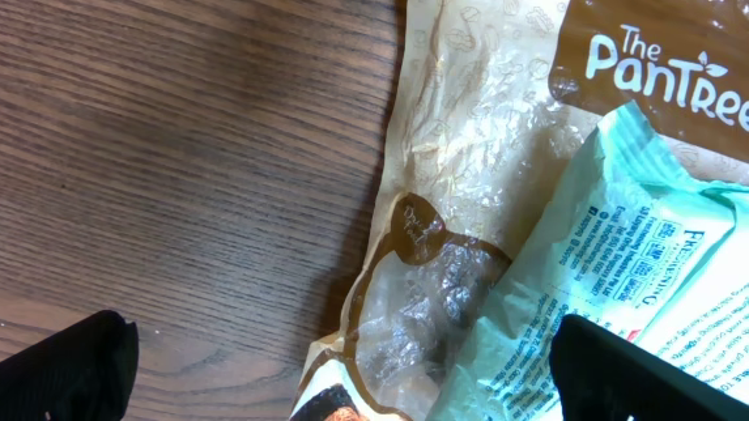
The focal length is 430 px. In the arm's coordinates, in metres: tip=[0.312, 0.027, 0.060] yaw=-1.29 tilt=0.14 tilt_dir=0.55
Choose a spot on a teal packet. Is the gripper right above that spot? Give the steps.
Teal packet: at (642, 226)
Spot straight below the gripper: (337, 216)
Gap right in the image ≈ 0.068 m
Gap up in the image ≈ 0.025 m, after correcting for the viewing angle (in raw pixels, the point is below the landing spot)
Image right, in the arm's axes = (cos(yaw), sin(yaw)) = (cos(-1.29), sin(-1.29)) = (0.277, -0.961)
Image up, in the arm's axes = (-sin(yaw), cos(yaw)) = (0.961, 0.277)
Move = gap right · image right + gap up · image up = 0.068 · (0.277, -0.961) + 0.025 · (0.961, 0.277) = (0.043, -0.058) m
New position = tip + move = (0.312, 0.027) + (0.043, -0.058) = (0.355, -0.031) m
Length of the move = √(0.043² + (-0.058)²) = 0.072 m
Lined up (within 0.02 m)? 0.072 ≥ 0.02, so no
